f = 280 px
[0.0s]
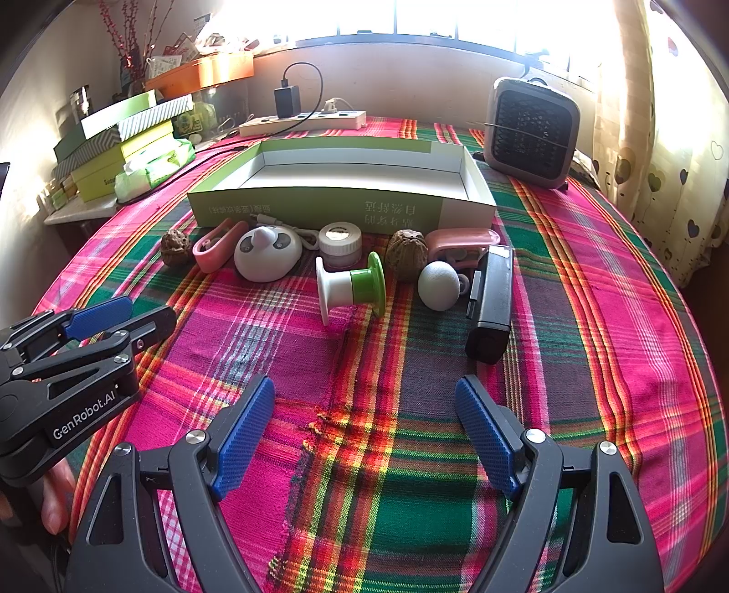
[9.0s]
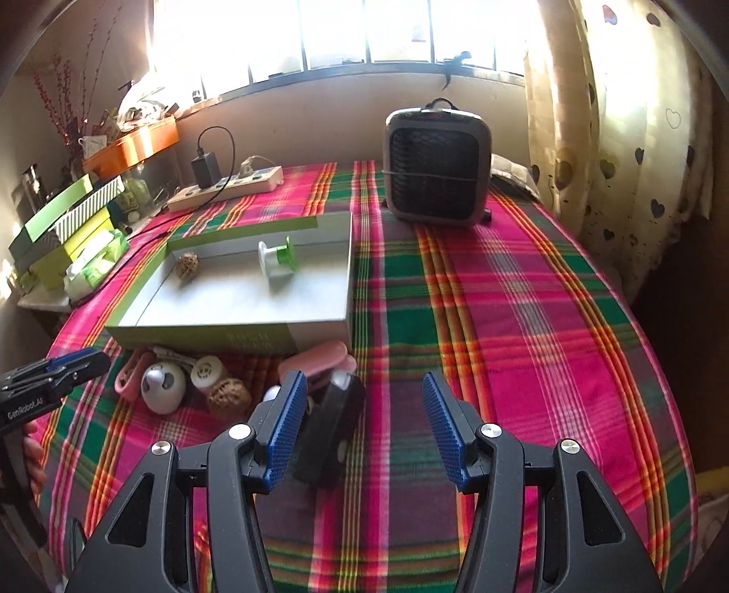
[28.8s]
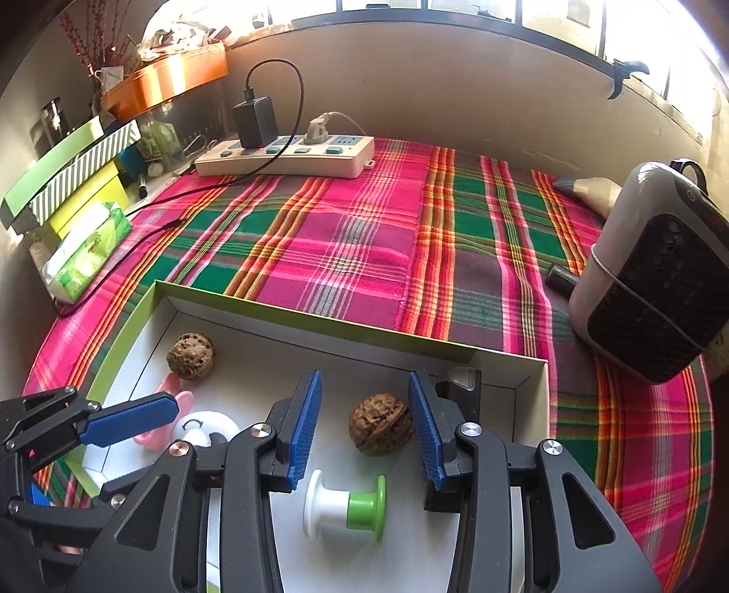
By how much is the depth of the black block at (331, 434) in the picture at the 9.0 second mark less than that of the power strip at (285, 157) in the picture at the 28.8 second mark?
6.0 inches.
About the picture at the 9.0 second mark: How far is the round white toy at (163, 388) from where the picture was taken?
6.3 inches.
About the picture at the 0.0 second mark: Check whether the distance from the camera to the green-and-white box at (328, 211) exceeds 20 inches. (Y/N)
N.
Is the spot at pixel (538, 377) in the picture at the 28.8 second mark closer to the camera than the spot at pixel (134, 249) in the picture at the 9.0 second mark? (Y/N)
Y.
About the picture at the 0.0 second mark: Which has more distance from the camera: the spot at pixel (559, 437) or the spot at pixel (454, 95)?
The spot at pixel (454, 95).
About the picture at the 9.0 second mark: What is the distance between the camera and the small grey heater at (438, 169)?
10.1 inches.
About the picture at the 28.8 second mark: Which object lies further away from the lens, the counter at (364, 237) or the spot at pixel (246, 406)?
The counter at (364, 237).
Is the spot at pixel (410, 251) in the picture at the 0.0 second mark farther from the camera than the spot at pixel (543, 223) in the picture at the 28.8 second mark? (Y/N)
N.
